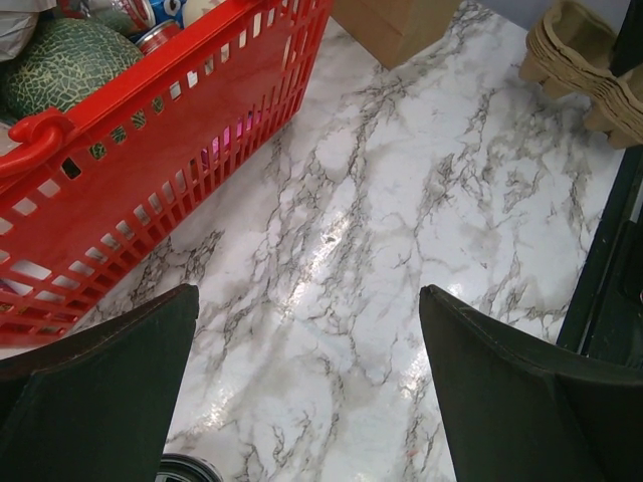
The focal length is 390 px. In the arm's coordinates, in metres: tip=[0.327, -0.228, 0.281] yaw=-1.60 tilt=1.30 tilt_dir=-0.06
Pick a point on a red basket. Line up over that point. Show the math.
Red basket: pixel (74, 231)
Going straight down, the gripper lands at: (286, 373)
Offset right in the picture ≈ -0.150 m
Offset up in the picture ≈ 0.073 m
Picture right, in the arm's axes = (cos(yaw), sin(yaw)) = (cos(-1.60), sin(-1.60)) = (-0.029, -1.000)
Picture up, in the arm's axes = (-sin(yaw), cos(yaw)) = (1.000, -0.029)
Move = offset right · picture right + offset up · picture up = -0.150 · (-0.029, -1.000) + 0.073 · (1.000, -0.029) = (0.077, 0.148) m
Target = tip + move = (0.327, -0.228) + (0.077, 0.148) = (0.404, -0.080) m
Length of the move = √(0.077² + 0.148²) = 0.167 m
Already lined up (within 0.02 m)? 0.167 ≥ 0.02, so no
